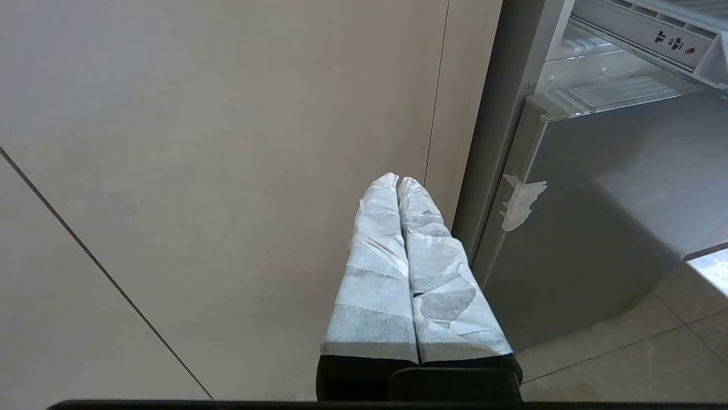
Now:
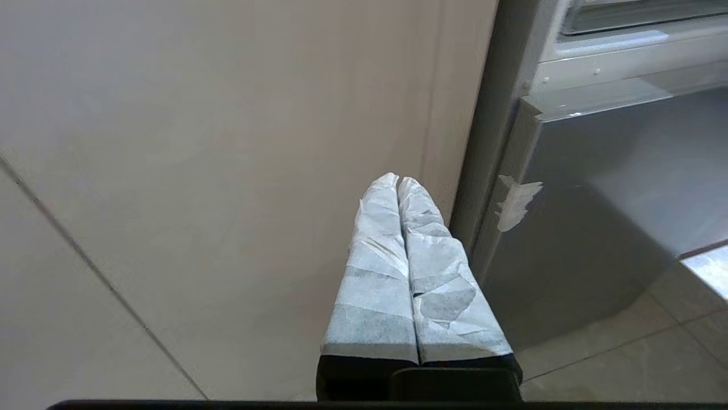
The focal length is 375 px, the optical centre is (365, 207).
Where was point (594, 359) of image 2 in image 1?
[597, 360]
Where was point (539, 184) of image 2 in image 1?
[543, 184]
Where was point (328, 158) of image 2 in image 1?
[331, 158]
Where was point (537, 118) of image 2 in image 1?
[542, 117]
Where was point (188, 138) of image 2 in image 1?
[192, 138]
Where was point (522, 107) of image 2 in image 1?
[527, 107]
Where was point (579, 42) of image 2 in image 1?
[585, 41]
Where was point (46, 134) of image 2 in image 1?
[50, 134]
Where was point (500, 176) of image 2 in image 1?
[505, 176]
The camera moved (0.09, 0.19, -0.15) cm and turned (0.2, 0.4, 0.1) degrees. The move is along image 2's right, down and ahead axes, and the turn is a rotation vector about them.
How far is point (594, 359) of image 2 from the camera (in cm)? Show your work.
Match in image 1: (597, 360)
Lens distortion: small
With the camera's turn undone = (597, 360) rotated by (-0.2, -0.4, -0.1) degrees = (594, 360)
Parallax in y = 360 − 359 = 1 px, too small to triangulate
Estimated depth ≈ 102.3 cm
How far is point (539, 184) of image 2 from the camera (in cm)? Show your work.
Match in image 1: (543, 184)
Lens distortion: small
With the camera's turn undone = (543, 184) rotated by (-0.2, -0.4, -0.1) degrees = (540, 185)
Parallax in x = 540 − 539 = 1 px, too small to triangulate
Estimated depth ≈ 50.1 cm
